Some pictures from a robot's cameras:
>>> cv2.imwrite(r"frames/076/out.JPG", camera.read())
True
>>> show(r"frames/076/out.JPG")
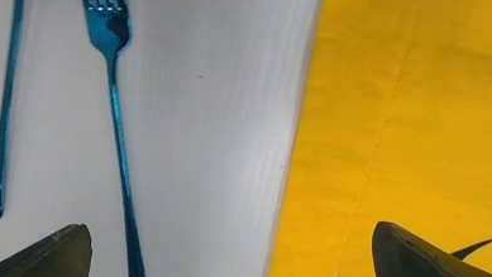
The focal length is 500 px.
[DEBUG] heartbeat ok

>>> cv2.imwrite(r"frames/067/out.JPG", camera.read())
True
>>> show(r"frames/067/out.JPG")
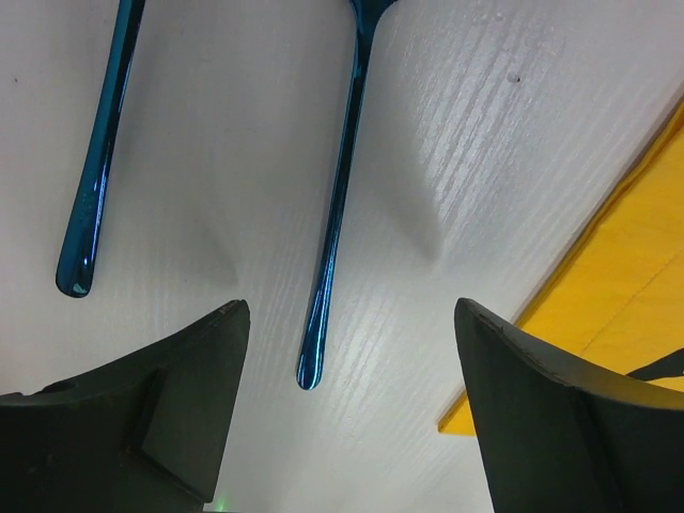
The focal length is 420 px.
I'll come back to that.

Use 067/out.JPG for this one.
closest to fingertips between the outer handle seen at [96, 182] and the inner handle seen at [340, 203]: inner handle
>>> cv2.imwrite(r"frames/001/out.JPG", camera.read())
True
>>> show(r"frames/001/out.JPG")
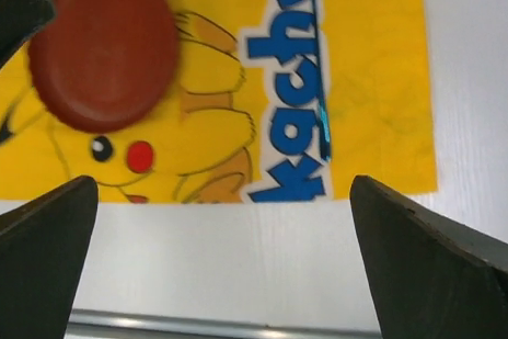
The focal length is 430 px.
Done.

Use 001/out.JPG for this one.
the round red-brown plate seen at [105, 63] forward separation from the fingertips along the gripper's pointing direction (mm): 260
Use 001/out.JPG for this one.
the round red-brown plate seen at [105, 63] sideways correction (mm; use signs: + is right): -130
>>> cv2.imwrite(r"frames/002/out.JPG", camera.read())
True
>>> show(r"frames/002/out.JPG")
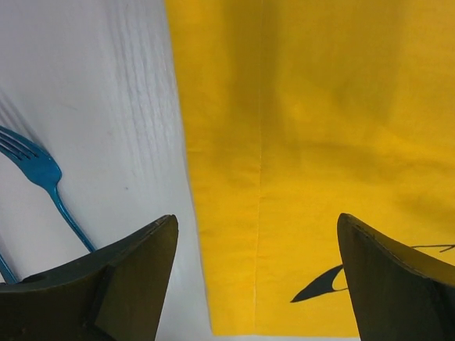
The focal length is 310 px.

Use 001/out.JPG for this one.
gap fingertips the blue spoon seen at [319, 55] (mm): 274
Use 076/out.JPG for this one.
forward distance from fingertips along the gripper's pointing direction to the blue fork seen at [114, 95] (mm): 124
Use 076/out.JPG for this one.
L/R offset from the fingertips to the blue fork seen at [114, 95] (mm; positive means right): -64
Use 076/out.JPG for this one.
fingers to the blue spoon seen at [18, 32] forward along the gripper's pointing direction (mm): 144
